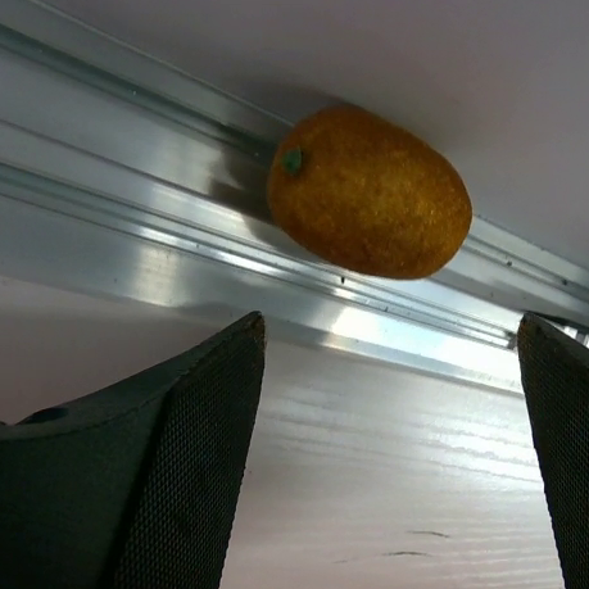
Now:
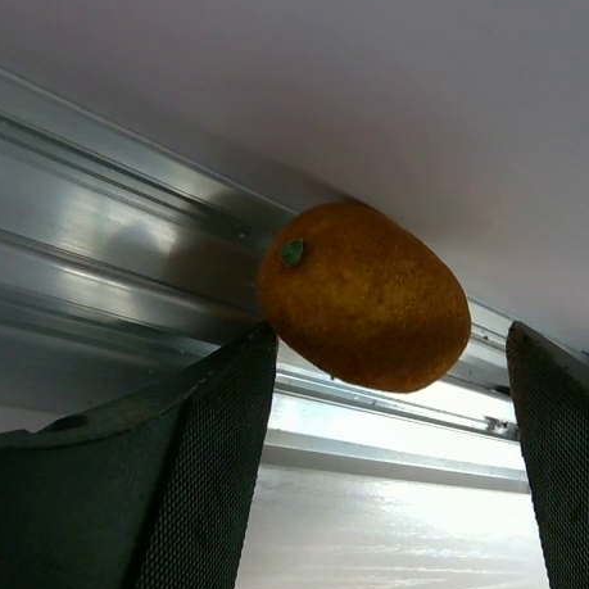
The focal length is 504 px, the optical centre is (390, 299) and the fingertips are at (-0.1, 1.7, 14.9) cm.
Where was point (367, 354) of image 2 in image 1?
[375, 242]
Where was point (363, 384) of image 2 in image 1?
[375, 273]
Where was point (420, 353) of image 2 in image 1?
[424, 235]
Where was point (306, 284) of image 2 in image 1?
[309, 187]
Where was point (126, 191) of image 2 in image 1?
[156, 114]
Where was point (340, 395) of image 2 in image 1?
[353, 298]
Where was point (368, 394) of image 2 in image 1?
[380, 295]
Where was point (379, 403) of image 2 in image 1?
[392, 309]
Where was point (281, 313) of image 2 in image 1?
[292, 217]
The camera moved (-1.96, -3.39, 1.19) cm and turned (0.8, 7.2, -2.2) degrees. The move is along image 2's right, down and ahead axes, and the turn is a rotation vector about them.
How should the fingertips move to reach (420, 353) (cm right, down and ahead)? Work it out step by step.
Same point in image 1: (424, 235)
Lens distortion: small
With the camera's turn undone = (424, 235) rotated by (-0.8, -7.2, 2.2) degrees = (363, 242)
Disparity in y = 242 - 353 = -111 px
Pixels from centre = 242 - 299 = -57 px
Depth = (focal length * move down - pixels from centre * move ahead) / disparity = (504 * (-3.39) - (-57) * 1.19) / (-111) = (-1708.56 - (-67.83)) / (-111) = -1640.73 / (-111) = 14.8 cm
Right of the camera = (x - centre x) * depth / focal length = (420 - 390) * 14.8 / 504 = 0.9 cm
Down from the camera = (y - centre y) * depth / focal length = (353 - 299) * 14.8 / 504 = 1.6 cm
Offset = (right, down, depth) - fingertips = (0.9, 1.6, 14.8) - (-0.1, 1.7, 14.9) = (1.0, -0.1, -0.1) cm
Between the fingers? yes
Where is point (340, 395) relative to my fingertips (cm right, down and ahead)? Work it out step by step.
Same point in image 1: (353, 298)
Lens distortion: small
With the camera's turn undone = (353, 298) rotated by (-0.8, -7.2, 2.2) degrees = (288, 302)
Disparity in y = 302 - 395 = -93 px
Pixels from centre = 302 - 299 = 3 px
Depth = (focal length * move down - pixels from centre * move ahead) / disparity = (504 * (-3.39) - 3 * 1.19) / (-93) = (-1708.56 - 3.57) / (-93) = -1712.13 / (-93) = 18.4 cm
Right of the camera = (x - centre x) * depth / focal length = (340 - 390) * 18.4 / 504 = -1.8 cm
Down from the camera = (y - centre y) * depth / focal length = (395 - 299) * 18.4 / 504 = 3.5 cm
Offset = (right, down, depth) - fingertips = (-1.8, 3.5, 18.4) - (-0.1, 1.7, 14.9) = (-1.7, 1.8, 3.5) cm
Between the fingers? no
